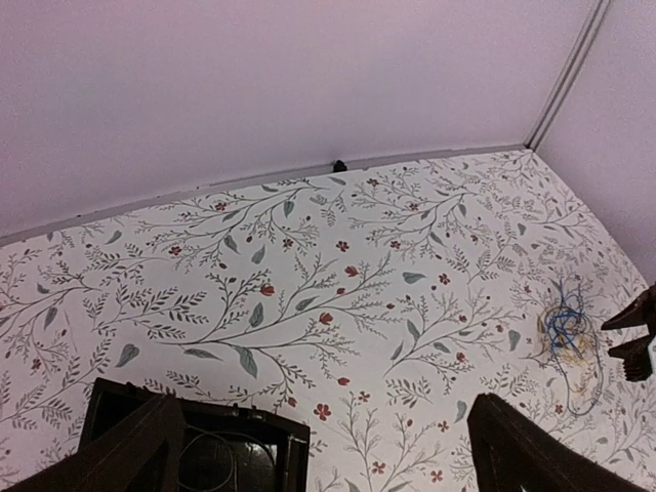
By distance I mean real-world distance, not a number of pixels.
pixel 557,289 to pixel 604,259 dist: 19.7 centimetres
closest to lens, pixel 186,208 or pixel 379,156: pixel 186,208
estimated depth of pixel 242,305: 37.6 centimetres
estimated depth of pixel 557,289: 46.3 centimetres
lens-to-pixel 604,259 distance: 53.1 centimetres
